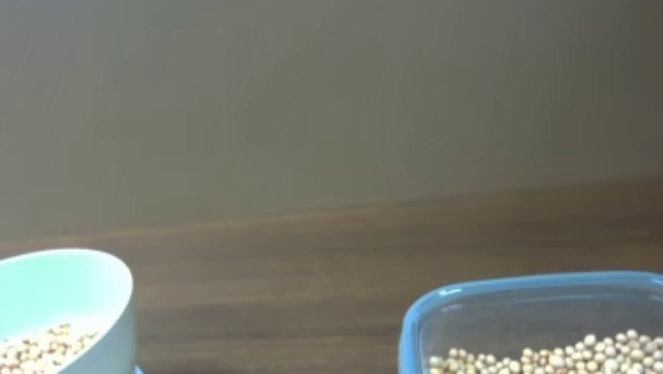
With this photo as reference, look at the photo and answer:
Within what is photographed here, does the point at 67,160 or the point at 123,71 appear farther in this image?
the point at 67,160

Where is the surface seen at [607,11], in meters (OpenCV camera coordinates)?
(0.254, -0.161, 0.548)

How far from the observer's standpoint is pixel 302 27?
568 mm

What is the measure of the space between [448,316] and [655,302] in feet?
0.365

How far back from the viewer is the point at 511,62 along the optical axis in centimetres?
57.0

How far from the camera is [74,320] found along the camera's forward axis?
1.242 feet

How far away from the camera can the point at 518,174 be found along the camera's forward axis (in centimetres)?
61.5

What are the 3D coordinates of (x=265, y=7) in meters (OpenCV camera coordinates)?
(-0.065, -0.172, 0.563)

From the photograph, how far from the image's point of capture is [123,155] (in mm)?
632

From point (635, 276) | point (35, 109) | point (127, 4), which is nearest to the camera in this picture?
point (635, 276)

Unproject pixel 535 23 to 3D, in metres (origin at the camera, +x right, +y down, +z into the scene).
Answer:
(0.191, -0.152, 0.555)

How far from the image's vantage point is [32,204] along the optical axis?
66.3cm

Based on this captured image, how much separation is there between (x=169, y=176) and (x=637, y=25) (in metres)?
0.495

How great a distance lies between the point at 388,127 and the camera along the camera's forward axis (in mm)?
603

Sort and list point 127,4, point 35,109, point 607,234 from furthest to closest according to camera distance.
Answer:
1. point 35,109
2. point 127,4
3. point 607,234

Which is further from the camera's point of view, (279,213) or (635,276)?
(279,213)

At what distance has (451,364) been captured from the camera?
32.4cm

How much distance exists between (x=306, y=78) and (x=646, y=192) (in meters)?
0.358

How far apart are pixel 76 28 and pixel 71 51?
2.5cm

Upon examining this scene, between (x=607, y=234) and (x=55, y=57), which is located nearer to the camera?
(x=607, y=234)

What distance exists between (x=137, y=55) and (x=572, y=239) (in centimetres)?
45.8

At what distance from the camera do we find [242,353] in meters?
0.417

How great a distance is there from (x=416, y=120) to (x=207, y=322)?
294 mm
